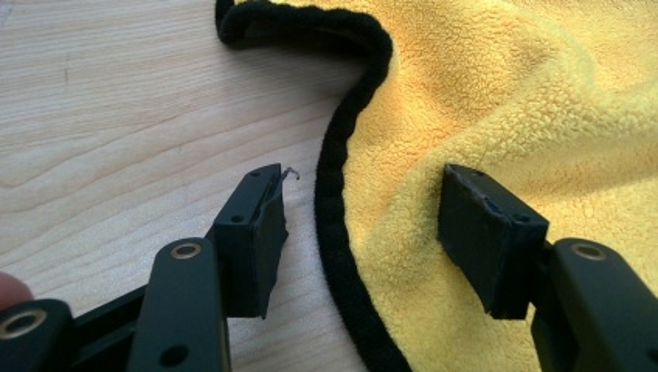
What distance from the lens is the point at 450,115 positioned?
11.1 cm

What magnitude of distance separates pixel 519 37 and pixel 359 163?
63 mm

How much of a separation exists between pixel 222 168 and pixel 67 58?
93mm

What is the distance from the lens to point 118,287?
0.101m

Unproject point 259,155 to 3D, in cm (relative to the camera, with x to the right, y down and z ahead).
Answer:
(-2.5, -1.1, 12.2)

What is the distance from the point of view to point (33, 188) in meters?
0.116

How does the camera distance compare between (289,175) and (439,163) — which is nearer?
(439,163)

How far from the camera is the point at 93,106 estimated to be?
0.434 ft

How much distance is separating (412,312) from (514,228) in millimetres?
34

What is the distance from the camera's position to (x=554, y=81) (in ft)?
0.316

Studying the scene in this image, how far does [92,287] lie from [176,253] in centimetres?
5.7

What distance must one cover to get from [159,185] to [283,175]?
0.142 feet

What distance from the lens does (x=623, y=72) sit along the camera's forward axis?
13.9 cm

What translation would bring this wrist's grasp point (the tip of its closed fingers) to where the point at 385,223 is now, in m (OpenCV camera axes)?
(0.006, 0.003, -0.019)

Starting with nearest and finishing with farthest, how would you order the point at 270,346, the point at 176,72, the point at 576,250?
the point at 576,250 < the point at 270,346 < the point at 176,72

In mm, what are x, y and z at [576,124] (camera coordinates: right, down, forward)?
(69, -17, 93)

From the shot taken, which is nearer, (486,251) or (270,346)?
(486,251)

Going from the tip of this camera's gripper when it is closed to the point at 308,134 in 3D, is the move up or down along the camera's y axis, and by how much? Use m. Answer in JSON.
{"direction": "up", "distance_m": 0.027}

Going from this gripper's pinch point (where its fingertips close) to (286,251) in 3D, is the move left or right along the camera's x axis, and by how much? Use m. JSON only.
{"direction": "left", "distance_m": 0.023}

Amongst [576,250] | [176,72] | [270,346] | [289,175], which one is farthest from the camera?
[176,72]

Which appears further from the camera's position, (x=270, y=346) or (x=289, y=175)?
(x=289, y=175)

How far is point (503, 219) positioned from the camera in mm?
67

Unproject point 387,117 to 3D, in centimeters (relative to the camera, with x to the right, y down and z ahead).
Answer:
(1.9, -2.3, 11.0)

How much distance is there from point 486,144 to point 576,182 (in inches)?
1.22

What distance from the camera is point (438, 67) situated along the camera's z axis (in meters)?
0.116

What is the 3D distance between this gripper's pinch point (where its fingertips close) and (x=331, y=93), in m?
0.050

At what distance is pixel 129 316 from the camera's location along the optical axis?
0.064 m
